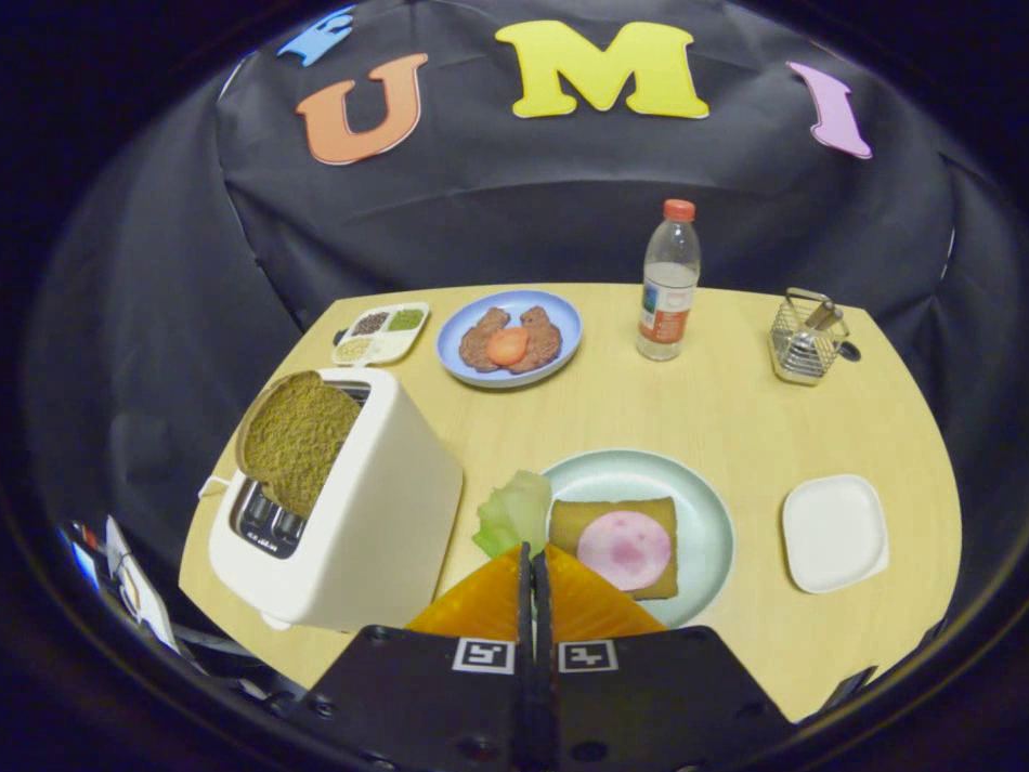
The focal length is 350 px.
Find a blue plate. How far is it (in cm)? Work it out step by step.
Location: (515, 301)
Edge pixels: (439, 357), (580, 321)
Size in pixels = sqrt((580 - 439)**2 + (357 - 321)**2) = 146 px
Real size ~ 20.1 cm
Distance = focal length * real size / size in pixels = 350 * 20.1 / 146 = 48.2 cm
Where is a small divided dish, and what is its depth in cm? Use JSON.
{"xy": [385, 328], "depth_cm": 51.7}
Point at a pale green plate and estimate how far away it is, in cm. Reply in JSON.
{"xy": [606, 474], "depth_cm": 31.6}
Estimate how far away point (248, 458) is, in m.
0.14
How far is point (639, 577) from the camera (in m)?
0.23
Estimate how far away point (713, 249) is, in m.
0.58
